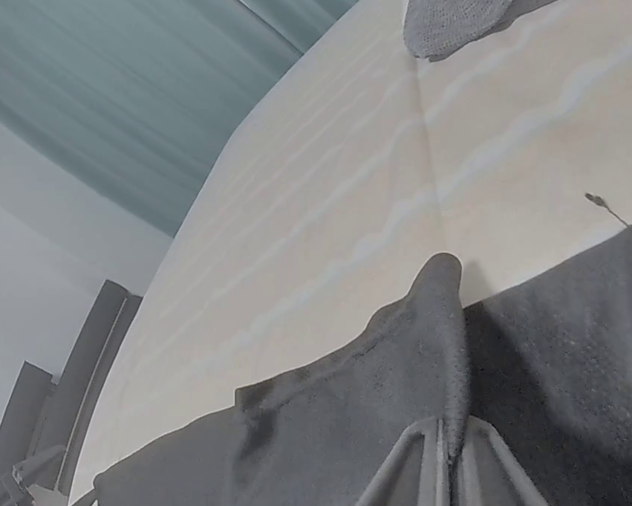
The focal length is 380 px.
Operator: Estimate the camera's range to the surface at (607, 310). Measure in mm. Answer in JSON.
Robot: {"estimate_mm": 71}
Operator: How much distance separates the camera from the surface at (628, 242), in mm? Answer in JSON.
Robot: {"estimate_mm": 69}
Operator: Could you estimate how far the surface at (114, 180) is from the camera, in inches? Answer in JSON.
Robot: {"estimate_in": 92.9}
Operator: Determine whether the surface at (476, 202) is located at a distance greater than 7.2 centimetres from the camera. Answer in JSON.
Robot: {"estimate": true}
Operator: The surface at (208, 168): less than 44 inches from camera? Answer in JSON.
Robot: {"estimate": false}
